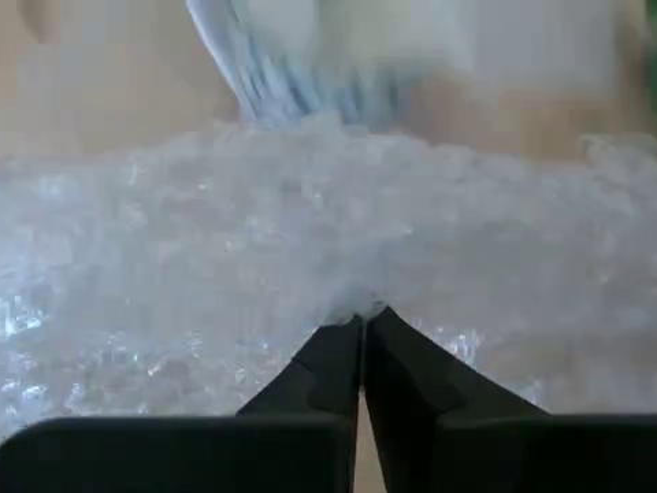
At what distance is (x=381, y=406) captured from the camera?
0.084m

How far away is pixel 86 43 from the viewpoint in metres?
0.282

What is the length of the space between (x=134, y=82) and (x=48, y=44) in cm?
6.5

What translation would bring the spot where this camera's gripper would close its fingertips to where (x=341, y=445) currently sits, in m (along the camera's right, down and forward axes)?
(-0.008, -0.004, -0.075)

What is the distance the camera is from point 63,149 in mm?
252

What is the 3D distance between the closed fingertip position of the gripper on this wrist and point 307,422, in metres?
0.076

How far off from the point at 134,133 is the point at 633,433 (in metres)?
0.279

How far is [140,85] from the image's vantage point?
0.275m

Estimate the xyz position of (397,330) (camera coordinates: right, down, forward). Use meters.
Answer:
(0.013, 0.016, 0.087)

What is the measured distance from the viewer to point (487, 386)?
0.217 feet

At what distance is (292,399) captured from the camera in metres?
0.060

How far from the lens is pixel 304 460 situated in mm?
34

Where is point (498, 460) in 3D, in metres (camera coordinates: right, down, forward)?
(0.016, 0.021, 0.042)

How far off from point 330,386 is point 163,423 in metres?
0.033

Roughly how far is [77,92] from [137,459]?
29.5 centimetres

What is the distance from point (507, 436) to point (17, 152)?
29.1 cm

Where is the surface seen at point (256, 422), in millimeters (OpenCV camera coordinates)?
(-6, 14, 34)

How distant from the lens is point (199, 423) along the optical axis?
3.4 centimetres

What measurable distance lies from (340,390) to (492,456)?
24mm

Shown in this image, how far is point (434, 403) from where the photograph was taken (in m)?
0.060
